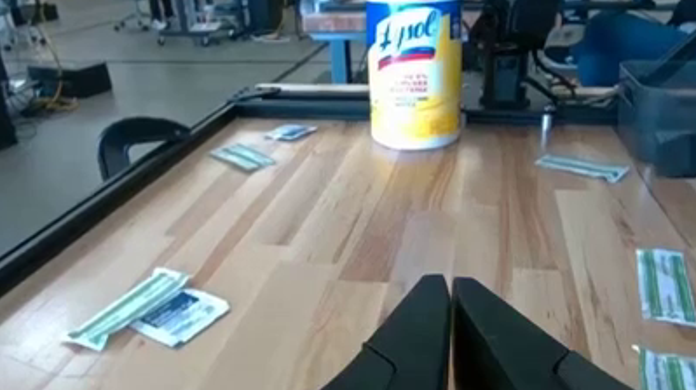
(1) Along the direction of approach, how far does the narrow pale greenish strip packet near column 677, row 385 lie ahead of the tips?
[A] 16.4 cm
[B] 8.3 cm
Solution: A
(2) what's the in-plane offset to the narrow pale greenish strip packet near column 677, row 385 from the tool tip's line
[A] 14.0 cm left, 14.2 cm up
[B] 14.0 cm right, 14.2 cm down
[C] 14.0 cm right, 14.2 cm up
[D] 14.0 cm left, 14.2 cm down
Solution: B
